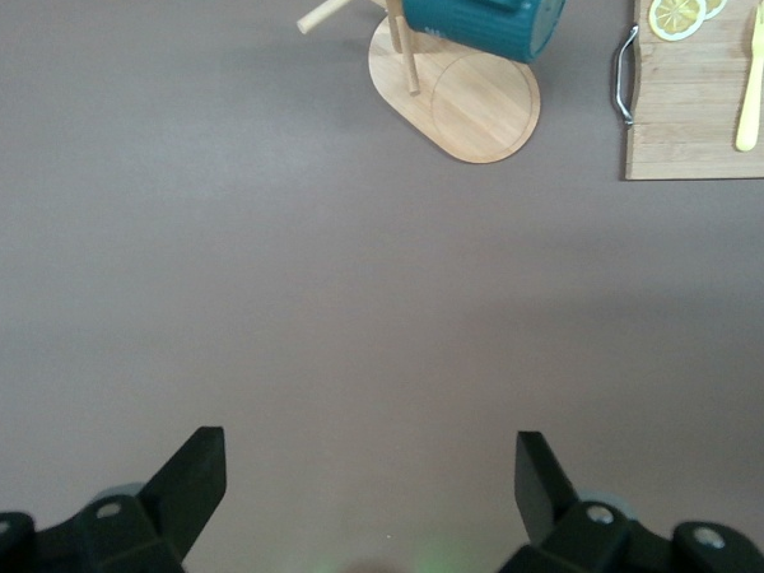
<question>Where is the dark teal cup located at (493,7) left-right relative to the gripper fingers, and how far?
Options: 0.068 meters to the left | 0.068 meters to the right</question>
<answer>0.068 meters to the right</answer>
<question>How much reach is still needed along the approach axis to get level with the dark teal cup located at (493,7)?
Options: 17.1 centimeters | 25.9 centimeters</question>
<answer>17.1 centimeters</answer>
